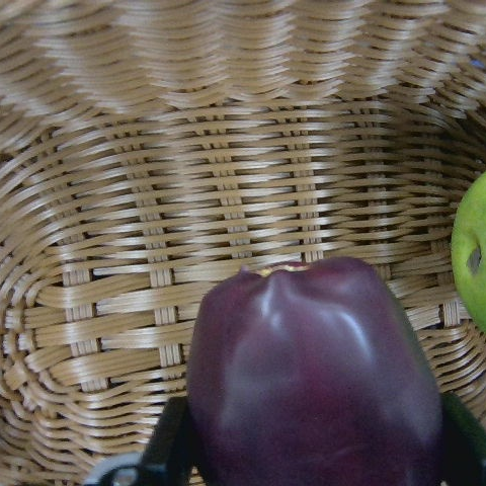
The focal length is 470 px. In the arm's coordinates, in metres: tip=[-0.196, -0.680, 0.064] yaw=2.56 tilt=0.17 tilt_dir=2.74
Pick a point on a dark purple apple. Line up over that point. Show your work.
Dark purple apple: pixel (313, 375)
Going straight down, the gripper lands at: (310, 412)
Offset right in the picture ≈ -0.003 m
Offset up in the picture ≈ 0.022 m
Picture right, in the arm's axes = (cos(yaw), sin(yaw)) = (cos(2.56), sin(2.56)) = (-0.836, 0.549)
Picture up, in the arm's axes = (-sin(yaw), cos(yaw)) = (-0.549, -0.836)
Move = offset right · picture right + offset up · picture up = -0.003 · (-0.836, 0.549) + 0.022 · (-0.549, -0.836) = (-0.010, -0.020) m
Goal = tip + move = (-0.196, -0.680) + (-0.010, -0.020) = (-0.206, -0.700) m
Length of the move = √((-0.010)² + (-0.020)²) = 0.022 m
Lined up already (within 0.02 m)? 0.022 ≥ 0.02, so no
